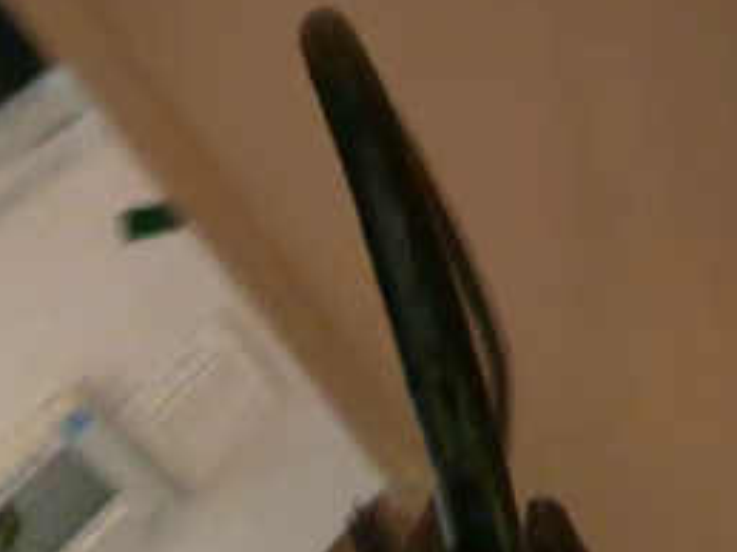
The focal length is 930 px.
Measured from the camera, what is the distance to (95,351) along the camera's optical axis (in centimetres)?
55.5

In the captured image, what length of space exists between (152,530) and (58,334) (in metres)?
0.154

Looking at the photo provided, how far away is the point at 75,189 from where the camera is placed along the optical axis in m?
0.518

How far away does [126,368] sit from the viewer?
22.41 inches

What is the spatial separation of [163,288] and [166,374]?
0.055 m

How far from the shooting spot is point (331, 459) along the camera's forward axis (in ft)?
2.291

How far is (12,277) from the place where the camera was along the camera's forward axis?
1.684 feet

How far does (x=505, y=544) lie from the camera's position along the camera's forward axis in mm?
79

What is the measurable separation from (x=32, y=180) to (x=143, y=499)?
0.696ft

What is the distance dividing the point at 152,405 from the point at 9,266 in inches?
4.97

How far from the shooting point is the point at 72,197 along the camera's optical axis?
20.47 inches

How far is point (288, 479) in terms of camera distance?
0.678 m

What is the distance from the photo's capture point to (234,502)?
2.146ft

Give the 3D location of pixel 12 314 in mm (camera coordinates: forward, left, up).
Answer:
(519, 183, -19)

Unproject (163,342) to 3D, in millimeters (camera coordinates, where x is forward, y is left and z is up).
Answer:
(579, 119, -38)

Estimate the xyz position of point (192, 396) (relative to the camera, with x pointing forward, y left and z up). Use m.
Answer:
(0.603, 0.106, -0.074)
